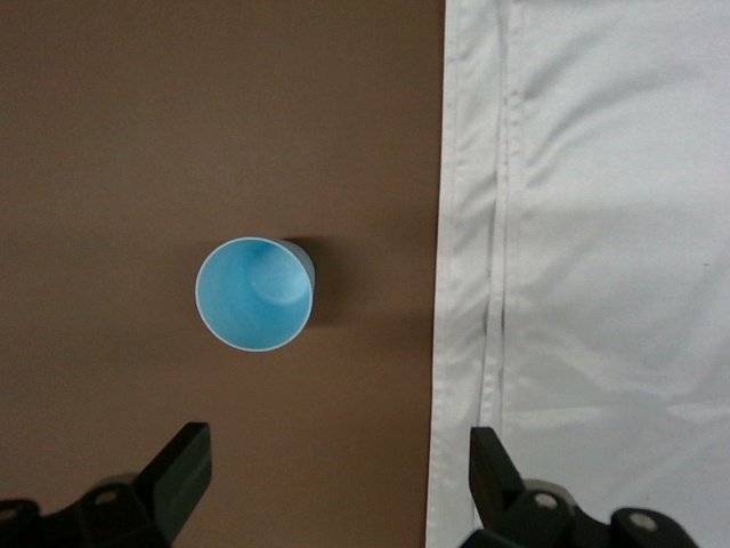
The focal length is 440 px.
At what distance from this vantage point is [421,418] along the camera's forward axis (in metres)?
0.39

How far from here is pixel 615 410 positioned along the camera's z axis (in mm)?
378

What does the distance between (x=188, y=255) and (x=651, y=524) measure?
351 mm

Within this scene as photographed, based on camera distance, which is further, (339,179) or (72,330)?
(72,330)

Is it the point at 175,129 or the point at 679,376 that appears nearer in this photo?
the point at 175,129

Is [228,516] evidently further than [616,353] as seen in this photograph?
Yes

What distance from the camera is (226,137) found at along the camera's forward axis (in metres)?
0.35

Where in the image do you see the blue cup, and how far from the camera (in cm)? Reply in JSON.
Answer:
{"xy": [253, 292], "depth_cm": 36.5}

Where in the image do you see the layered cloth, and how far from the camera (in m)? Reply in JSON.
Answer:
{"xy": [593, 263], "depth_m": 0.356}

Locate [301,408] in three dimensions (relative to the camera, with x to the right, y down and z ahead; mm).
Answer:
(-59, 113, 387)

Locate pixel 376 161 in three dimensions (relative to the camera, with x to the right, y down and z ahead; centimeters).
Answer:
(0.7, -9.3, 34.9)

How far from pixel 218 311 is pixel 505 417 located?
0.835ft

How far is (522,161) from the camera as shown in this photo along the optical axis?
34.3 centimetres

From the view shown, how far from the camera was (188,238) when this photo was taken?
363mm

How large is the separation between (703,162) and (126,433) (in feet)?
1.75

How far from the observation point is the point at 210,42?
335 mm

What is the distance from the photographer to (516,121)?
13.30 inches

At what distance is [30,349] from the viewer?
1.251 ft

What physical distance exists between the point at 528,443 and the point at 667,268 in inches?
7.33
